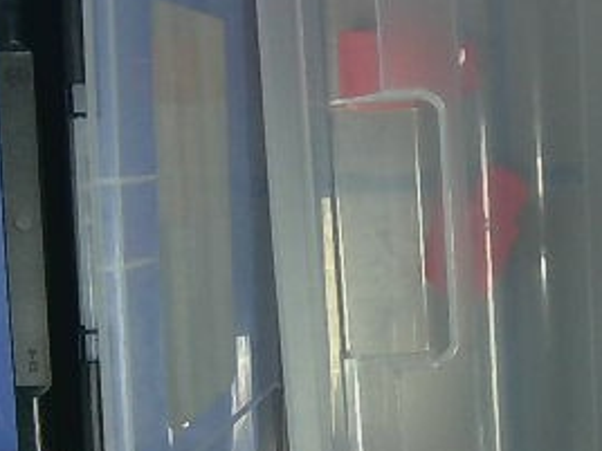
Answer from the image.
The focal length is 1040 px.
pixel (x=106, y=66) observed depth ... 330 millimetres
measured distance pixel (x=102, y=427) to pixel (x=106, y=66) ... 117 millimetres
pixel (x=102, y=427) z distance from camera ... 350 millimetres
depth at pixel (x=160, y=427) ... 365 millimetres
